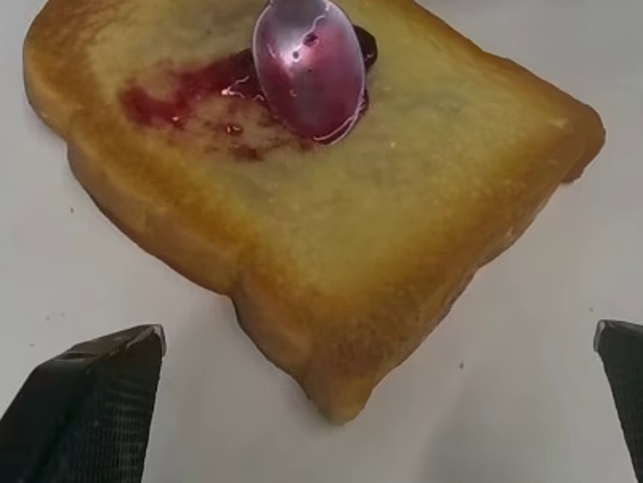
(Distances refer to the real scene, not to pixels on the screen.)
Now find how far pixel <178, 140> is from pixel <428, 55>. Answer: 7.3cm.
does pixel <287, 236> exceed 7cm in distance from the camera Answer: Yes.
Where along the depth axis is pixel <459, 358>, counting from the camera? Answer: 14.8cm.
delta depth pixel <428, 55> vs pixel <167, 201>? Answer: 3.7cm.
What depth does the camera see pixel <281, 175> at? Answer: 14.4cm.
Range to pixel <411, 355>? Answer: 14.8cm.
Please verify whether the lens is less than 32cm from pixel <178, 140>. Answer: Yes.
